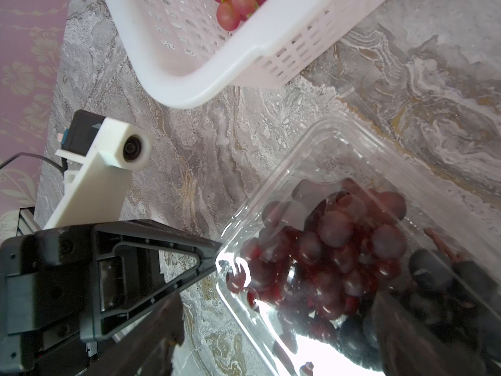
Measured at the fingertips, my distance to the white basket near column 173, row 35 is 151 millimetres.
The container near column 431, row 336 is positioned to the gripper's right.
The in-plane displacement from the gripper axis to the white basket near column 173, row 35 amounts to 62 millimetres left and 106 millimetres up.
